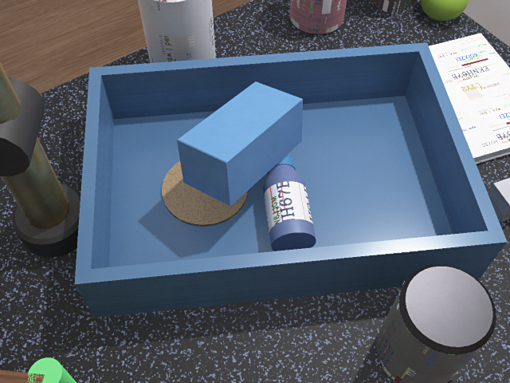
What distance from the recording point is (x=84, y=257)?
506 millimetres

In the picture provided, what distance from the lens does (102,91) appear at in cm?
62.9

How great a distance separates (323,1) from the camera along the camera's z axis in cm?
72.9

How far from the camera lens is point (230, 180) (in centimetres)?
53.9

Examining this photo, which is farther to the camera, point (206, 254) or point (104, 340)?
point (206, 254)

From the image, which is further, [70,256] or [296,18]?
[296,18]

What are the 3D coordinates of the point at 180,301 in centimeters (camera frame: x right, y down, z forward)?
(-7.0, 10.3, 54.4)

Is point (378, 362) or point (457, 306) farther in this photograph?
point (378, 362)

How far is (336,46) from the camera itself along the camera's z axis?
2.510 feet

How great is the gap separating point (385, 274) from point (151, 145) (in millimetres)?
301

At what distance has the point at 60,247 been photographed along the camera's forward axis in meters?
0.575

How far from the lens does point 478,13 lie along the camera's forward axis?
1162mm

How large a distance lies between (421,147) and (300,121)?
15.9 cm

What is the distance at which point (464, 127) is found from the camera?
0.669 meters

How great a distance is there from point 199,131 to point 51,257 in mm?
199

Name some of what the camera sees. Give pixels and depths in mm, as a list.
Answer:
- bottle [288, 208]: 568 mm
- can [435, 325]: 436 mm

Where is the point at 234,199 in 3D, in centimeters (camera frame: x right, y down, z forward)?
(-2.0, 0.7, 55.8)

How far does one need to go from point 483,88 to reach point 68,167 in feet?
1.636
